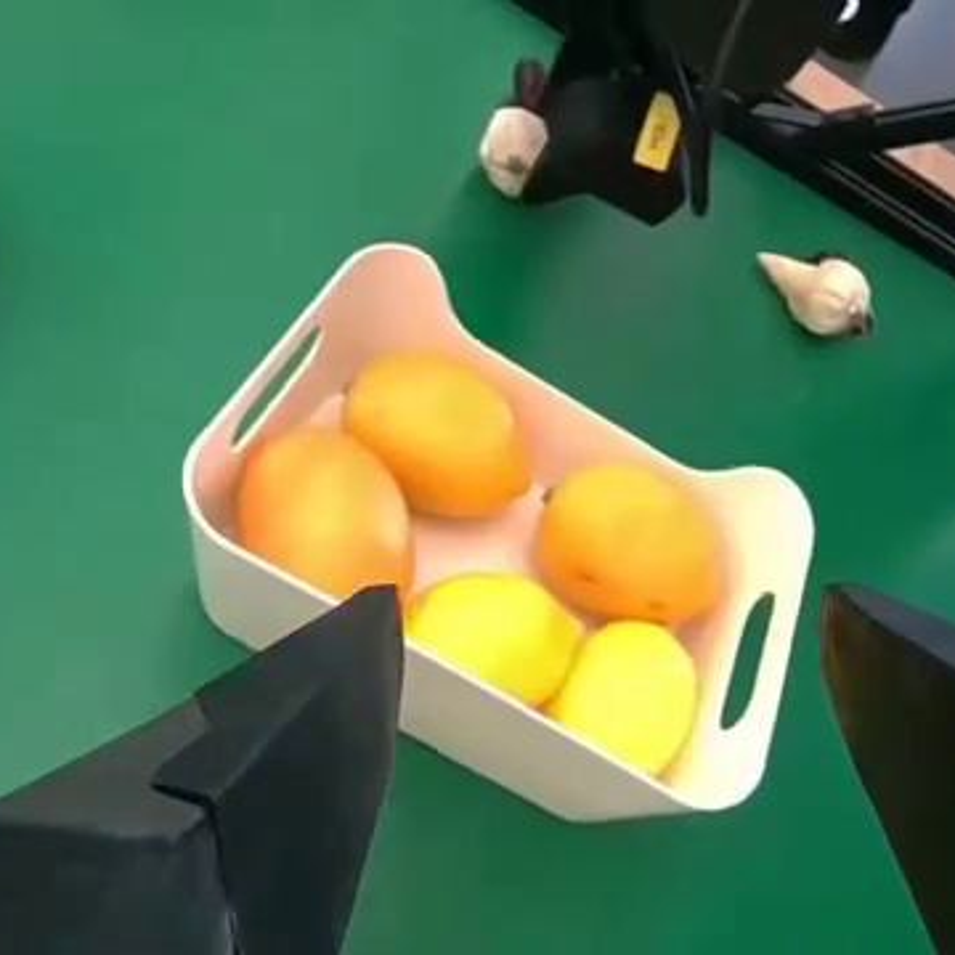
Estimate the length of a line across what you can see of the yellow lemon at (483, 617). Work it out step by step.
Real size ≈ 5.5 cm
Opposite edges: (427, 588), (568, 662)
Size in the image = sqrt((568 - 427)^2 + (662 - 588)^2) = 159 px
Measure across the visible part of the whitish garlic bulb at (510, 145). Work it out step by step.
Real size ≈ 3.9 cm
Opposite edges: (494, 180), (528, 111)
Size in the image = sqrt((528 - 494)^2 + (180 - 111)^2) = 77 px
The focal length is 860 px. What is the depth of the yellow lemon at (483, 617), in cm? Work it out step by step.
Distance = focal length * real size / size in the image = 860 * 5.5 / 159 = 29.7 cm
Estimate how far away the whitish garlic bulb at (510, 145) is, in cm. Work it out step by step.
Distance = focal length * real size / size in the image = 860 * 3.9 / 77 = 43.6 cm
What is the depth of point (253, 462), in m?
0.283
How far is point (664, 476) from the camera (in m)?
0.342
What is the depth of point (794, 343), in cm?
50.3
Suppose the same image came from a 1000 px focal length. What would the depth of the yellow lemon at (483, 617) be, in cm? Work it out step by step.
Distance = focal length * real size / size in the image = 1000 * 5.5 / 159 = 34.6 cm
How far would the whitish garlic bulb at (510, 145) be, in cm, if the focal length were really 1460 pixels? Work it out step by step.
Distance = focal length * real size / size in the image = 1460 * 3.9 / 77 = 73.9 cm
